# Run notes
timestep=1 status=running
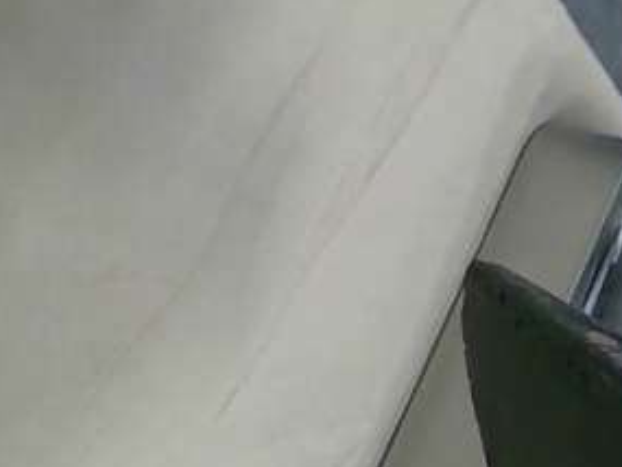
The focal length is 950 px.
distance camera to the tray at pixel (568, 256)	253 mm
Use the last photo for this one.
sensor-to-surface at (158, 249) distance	181 mm
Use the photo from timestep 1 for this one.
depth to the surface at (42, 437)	171 mm
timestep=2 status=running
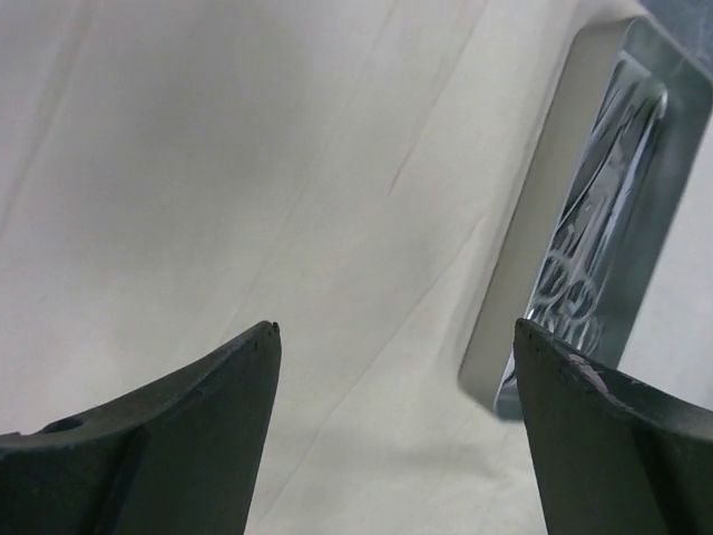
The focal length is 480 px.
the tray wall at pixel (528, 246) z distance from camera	225 mm
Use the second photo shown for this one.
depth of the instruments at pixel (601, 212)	258 mm
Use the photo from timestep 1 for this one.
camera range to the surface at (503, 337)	132 mm
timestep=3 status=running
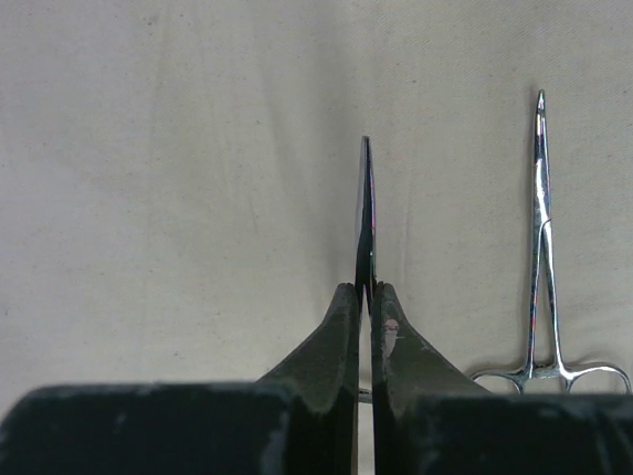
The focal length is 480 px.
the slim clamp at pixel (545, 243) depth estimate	151 mm
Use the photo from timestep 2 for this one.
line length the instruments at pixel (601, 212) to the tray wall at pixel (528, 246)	67 mm
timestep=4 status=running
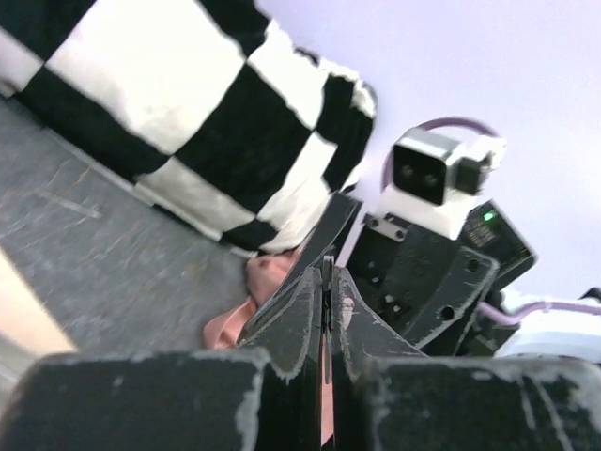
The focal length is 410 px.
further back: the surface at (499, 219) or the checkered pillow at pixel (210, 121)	the checkered pillow at pixel (210, 121)
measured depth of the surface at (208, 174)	528 mm
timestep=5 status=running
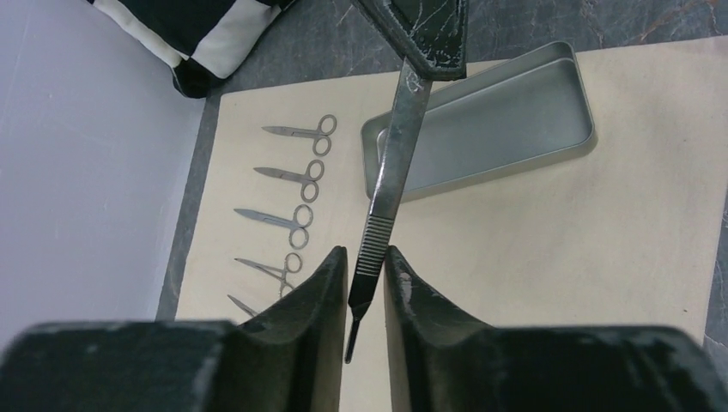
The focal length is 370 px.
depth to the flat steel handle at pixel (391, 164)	125 mm
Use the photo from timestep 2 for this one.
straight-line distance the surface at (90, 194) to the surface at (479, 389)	183 mm
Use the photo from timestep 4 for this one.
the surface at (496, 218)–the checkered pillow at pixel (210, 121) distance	341 mm
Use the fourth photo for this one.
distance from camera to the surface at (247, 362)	35 mm
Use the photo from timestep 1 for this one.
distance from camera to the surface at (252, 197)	197 mm
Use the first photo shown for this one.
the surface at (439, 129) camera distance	243 mm
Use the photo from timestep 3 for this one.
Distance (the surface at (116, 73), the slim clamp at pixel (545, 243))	148 mm
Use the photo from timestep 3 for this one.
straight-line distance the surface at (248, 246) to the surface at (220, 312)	28 mm
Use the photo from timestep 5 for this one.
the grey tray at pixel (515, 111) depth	320 mm
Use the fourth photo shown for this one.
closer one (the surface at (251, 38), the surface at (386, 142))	the surface at (251, 38)
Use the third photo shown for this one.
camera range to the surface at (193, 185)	165 mm
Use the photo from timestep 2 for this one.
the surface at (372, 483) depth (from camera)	237 mm
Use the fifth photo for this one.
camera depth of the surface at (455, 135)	350 mm
